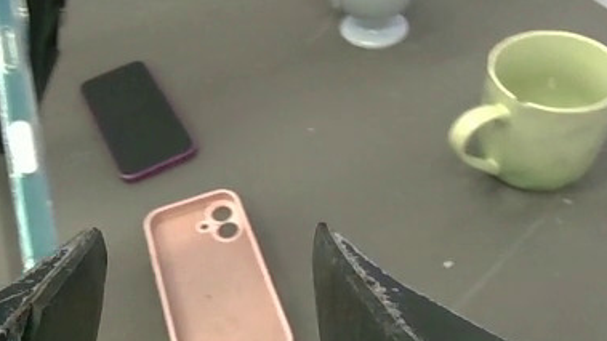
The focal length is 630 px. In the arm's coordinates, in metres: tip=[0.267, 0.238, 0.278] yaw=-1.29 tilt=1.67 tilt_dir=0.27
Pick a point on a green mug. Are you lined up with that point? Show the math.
Green mug: pixel (546, 109)
Where the gripper would land if lowered straight down: below the picture
Gap right in the picture ≈ 0.196 m
Gap up in the picture ≈ 0.219 m
Picture right, in the arm's axes = (cos(yaw), sin(yaw)) = (cos(-1.29), sin(-1.29)) = (0.277, -0.961)
Picture up, in the arm's axes = (-sin(yaw), cos(yaw)) = (0.961, 0.277)
Move = gap right × picture right + gap up × picture up = 0.196 × (0.277, -0.961) + 0.219 × (0.961, 0.277) = (0.265, -0.128) m
New position = tip + move = (0.267, 0.238) + (0.265, -0.128) = (0.532, 0.110) m
Distance to move = √(0.265² + (-0.128)²) = 0.294 m
Lined up (within 0.02 m)? 0.294 ≥ 0.02, so no
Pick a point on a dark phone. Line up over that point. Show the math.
Dark phone: pixel (138, 119)
Where the gripper would land if lowered straight down: below the picture
Gap right in the picture ≈ -0.101 m
Gap up in the picture ≈ 0.345 m
Picture right, in the arm's axes = (cos(yaw), sin(yaw)) = (cos(-1.29), sin(-1.29)) = (0.277, -0.961)
Picture up, in the arm's axes = (-sin(yaw), cos(yaw)) = (0.961, 0.277)
Move = gap right × picture right + gap up × picture up = -0.101 × (0.277, -0.961) + 0.345 × (0.961, 0.277) = (0.304, 0.193) m
New position = tip + move = (0.267, 0.238) + (0.304, 0.193) = (0.571, 0.431) m
Distance to move = √(0.304² + 0.193²) = 0.360 m
Lined up to begin with (within 0.02 m)? 0.360 ≥ 0.02, so no
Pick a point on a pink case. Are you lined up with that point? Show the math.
Pink case: pixel (218, 285)
Where the gripper would land if lowered straight down: below the picture
Gap right in the picture ≈ -0.027 m
Gap up in the picture ≈ 0.165 m
Picture right, in the arm's axes = (cos(yaw), sin(yaw)) = (cos(-1.29), sin(-1.29)) = (0.277, -0.961)
Picture up, in the arm's axes = (-sin(yaw), cos(yaw)) = (0.961, 0.277)
Move = gap right × picture right + gap up × picture up = -0.027 × (0.277, -0.961) + 0.165 × (0.961, 0.277) = (0.151, 0.072) m
New position = tip + move = (0.267, 0.238) + (0.151, 0.072) = (0.418, 0.310) m
Distance to move = √(0.151² + 0.072²) = 0.167 m
Lined up (within 0.02 m)? 0.167 ≥ 0.02, so no
